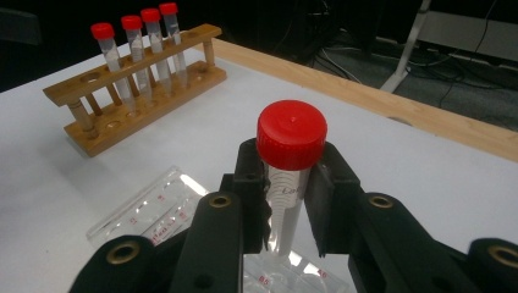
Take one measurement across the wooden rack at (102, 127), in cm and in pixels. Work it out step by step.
Physical size ~ 21.6 cm
Edges: (76, 119), (214, 63)
Size in the image = sqrt((214 - 76)**2 + (119 - 63)**2) = 149 px
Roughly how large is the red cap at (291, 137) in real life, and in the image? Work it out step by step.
Physical size ~ 1.9 cm
Edges: (291, 100), (291, 170)
Size in the image = 170 - 100 = 70 px
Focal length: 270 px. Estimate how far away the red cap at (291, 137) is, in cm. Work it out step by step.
Depth = focal length * physical size / size in the image = 270 * 1.9 / 70 = 7.3 cm
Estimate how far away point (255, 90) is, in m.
0.427
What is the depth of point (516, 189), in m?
0.279
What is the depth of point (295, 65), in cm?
52.6
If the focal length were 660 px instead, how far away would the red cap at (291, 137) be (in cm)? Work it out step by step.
Depth = focal length * physical size / size in the image = 660 * 1.9 / 70 = 17.9 cm
